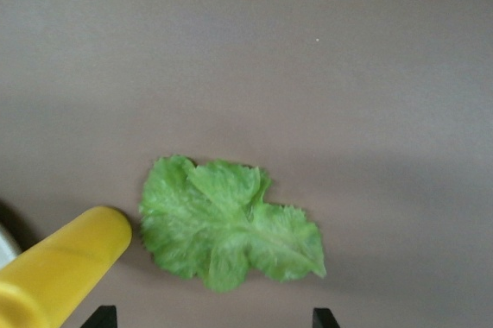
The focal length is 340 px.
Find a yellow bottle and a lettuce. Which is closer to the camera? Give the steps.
Yellow bottle: at (43, 283), depth ≈ 17.4 cm
Lettuce: at (224, 231), depth ≈ 27.7 cm
Depths: 17.4 < 27.7
Answer: yellow bottle
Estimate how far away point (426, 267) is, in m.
0.29
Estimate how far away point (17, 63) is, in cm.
26.2
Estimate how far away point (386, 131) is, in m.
0.26
